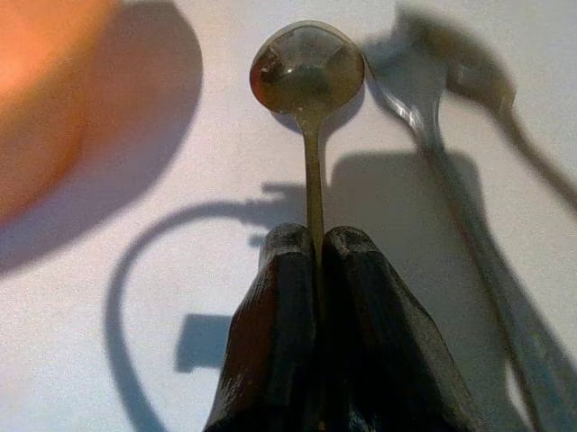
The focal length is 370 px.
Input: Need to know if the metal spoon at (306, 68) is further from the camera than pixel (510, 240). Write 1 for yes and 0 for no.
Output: 1
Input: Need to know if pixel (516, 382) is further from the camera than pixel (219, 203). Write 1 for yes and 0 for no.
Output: 0
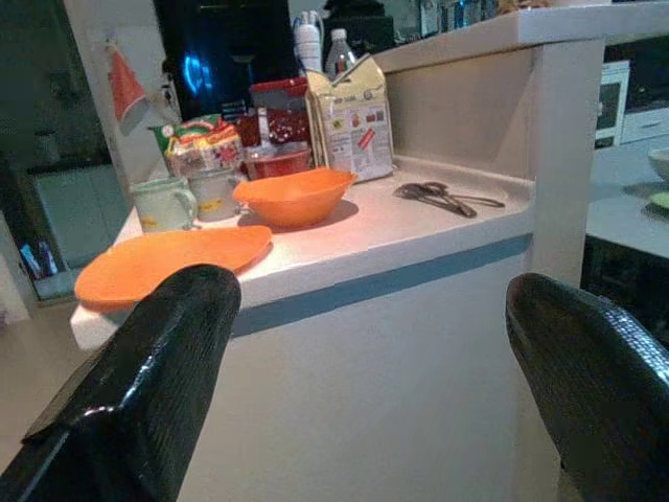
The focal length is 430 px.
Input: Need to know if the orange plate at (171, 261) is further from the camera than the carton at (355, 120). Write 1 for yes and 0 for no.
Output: 0
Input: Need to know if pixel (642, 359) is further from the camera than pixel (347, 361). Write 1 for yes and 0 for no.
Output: 0
